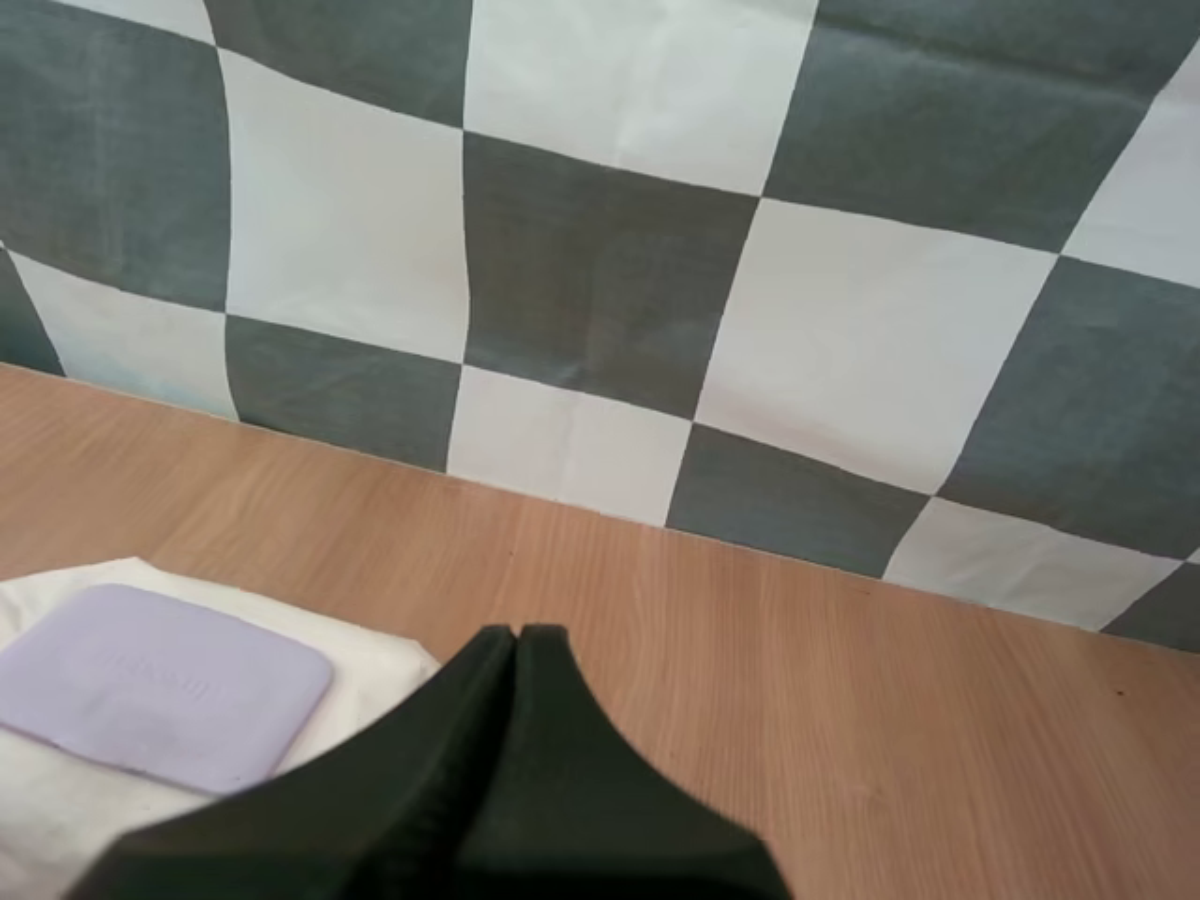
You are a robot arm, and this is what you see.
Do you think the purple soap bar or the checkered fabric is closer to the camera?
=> purple soap bar
